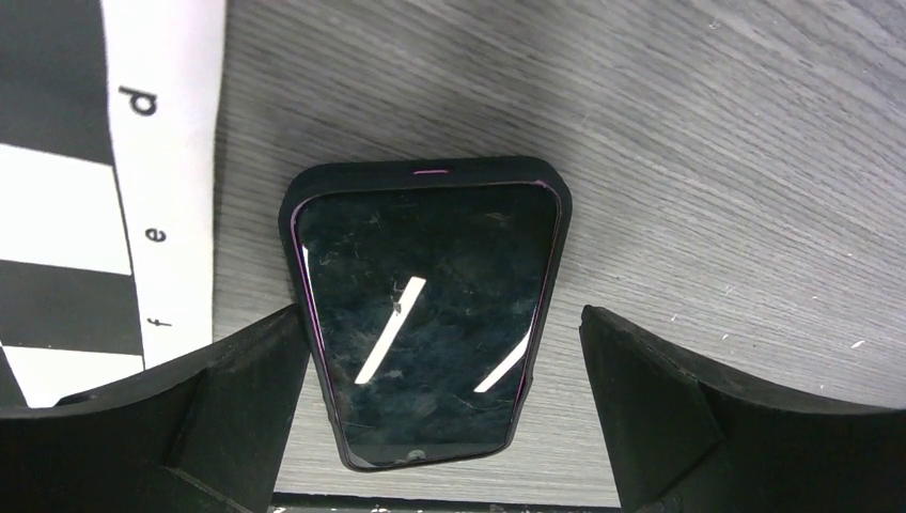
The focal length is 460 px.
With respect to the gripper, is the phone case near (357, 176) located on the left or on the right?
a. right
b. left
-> b.
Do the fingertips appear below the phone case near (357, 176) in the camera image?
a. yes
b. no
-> a.
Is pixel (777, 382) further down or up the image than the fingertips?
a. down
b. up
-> a.
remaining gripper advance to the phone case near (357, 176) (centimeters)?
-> 0.7 cm
